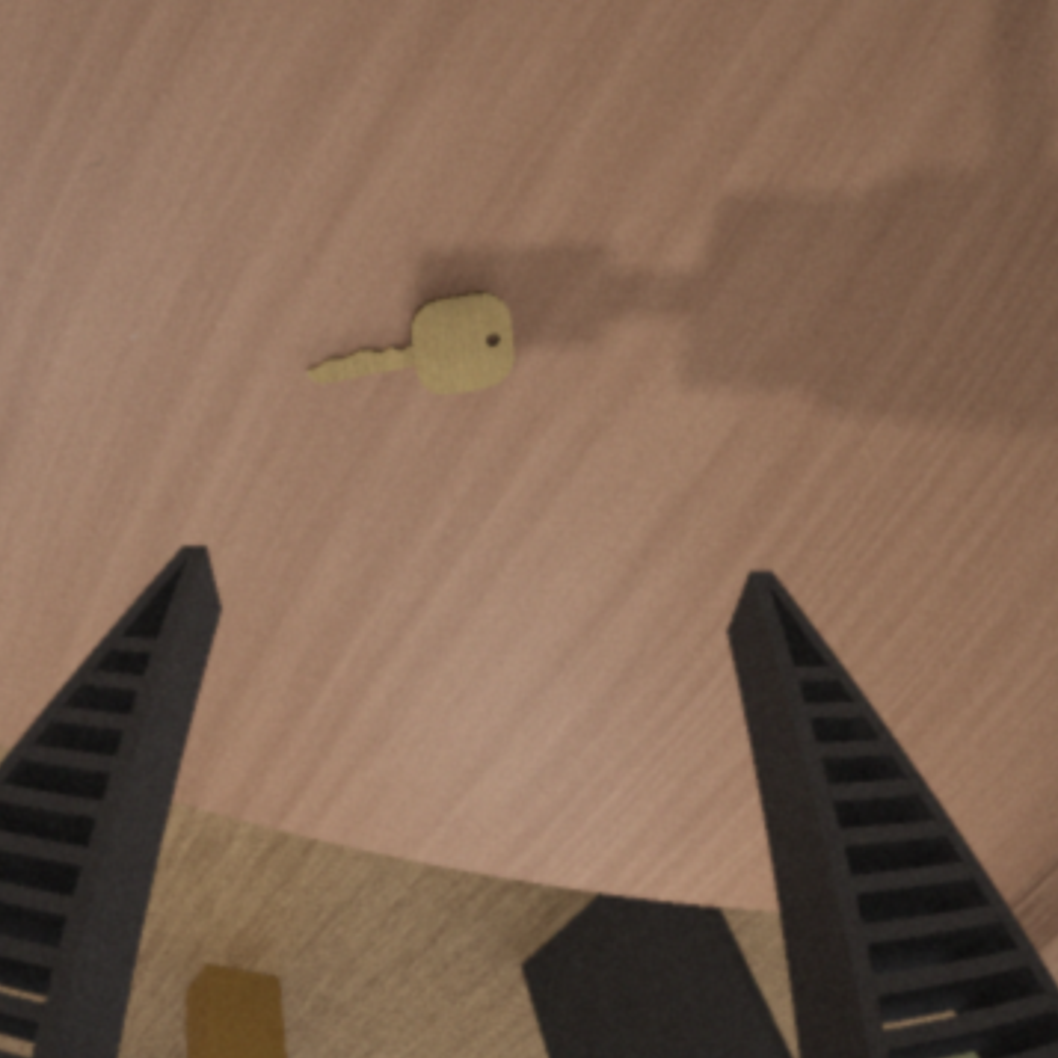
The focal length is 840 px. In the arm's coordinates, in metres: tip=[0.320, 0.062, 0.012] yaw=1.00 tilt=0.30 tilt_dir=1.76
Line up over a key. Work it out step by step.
Key: pixel (440, 348)
Going straight down, the gripper lands at: (396, 372)
Offset right in the image: about 0.011 m
Offset up in the image: about 0.007 m
Image right, in the arm's axes = (cos(yaw), sin(yaw)) = (cos(1.00), sin(1.00)) = (0.540, 0.841)
Image up, in the arm's axes = (-sin(yaw), cos(yaw)) = (-0.841, 0.540)
Move = offset right * image right + offset up * image up = 0.011 * (0.540, 0.841) + 0.007 * (-0.841, 0.540) = (0.000, 0.013) m
New position = tip + move = (0.320, 0.062) + (0.000, 0.013) = (0.320, 0.075) m
Length of the move = sqrt(0.000^2 + 0.013^2) = 0.013 m
Lined up already (within 0.02 m)? 0.013 < 0.02, so yes
